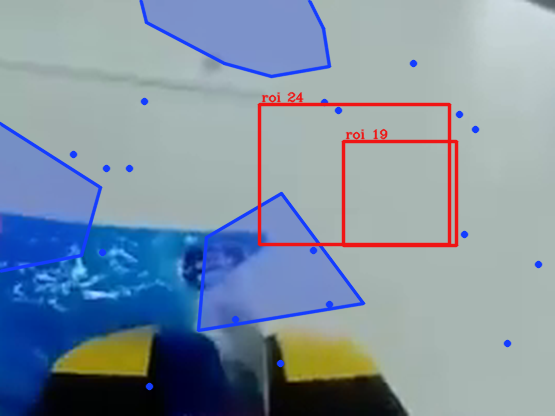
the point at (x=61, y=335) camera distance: 11.0 cm
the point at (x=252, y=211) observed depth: 18.7 cm
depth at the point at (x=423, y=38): 40.0 cm
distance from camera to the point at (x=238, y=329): 14.1 cm
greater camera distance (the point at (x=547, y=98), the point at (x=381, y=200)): the point at (x=547, y=98)
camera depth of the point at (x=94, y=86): 24.2 cm
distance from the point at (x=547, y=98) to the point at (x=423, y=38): 13.9 cm
